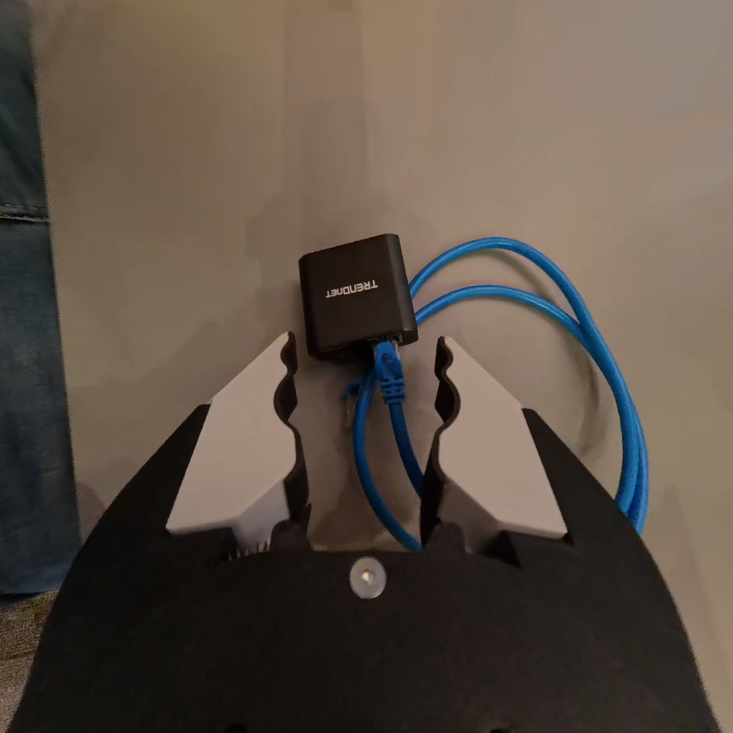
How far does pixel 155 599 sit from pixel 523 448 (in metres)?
0.081

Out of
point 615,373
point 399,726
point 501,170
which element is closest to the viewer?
point 399,726

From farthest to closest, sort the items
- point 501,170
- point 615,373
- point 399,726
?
point 501,170 → point 615,373 → point 399,726

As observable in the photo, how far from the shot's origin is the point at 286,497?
0.070 m

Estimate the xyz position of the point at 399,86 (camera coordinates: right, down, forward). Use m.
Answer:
(0.020, -0.169, 0.186)

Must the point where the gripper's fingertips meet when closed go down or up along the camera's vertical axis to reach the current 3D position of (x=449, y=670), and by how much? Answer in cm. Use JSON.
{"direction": "down", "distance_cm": 5.5}

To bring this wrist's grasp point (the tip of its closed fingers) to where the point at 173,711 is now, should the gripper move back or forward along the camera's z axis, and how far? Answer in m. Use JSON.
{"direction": "back", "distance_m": 0.115}

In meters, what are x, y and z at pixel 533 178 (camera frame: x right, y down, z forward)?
(0.099, -0.112, 0.182)

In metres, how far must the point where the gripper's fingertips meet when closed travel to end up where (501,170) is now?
0.132

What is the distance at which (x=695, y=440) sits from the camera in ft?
0.558

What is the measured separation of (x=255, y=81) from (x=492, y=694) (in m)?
0.270

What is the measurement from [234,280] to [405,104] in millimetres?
147

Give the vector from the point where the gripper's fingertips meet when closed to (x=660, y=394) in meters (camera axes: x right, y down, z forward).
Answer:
(0.164, 0.030, 0.019)

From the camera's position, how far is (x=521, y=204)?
0.594ft

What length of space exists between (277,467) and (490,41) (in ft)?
0.889

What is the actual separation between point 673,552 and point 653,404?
79 millimetres

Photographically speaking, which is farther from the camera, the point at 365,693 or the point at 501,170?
the point at 501,170

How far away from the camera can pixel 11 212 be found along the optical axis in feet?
0.628

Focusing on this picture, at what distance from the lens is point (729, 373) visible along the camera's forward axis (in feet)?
0.570

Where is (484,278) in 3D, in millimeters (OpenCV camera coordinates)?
(68, -50, 177)

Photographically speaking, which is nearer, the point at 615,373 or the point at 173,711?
the point at 173,711

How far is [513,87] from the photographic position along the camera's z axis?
0.614 feet

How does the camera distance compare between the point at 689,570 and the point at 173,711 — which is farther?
the point at 689,570

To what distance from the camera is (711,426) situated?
171mm

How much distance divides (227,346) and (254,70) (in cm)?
16.8

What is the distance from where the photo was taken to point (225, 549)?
58 millimetres

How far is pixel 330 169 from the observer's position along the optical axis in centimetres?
18.1
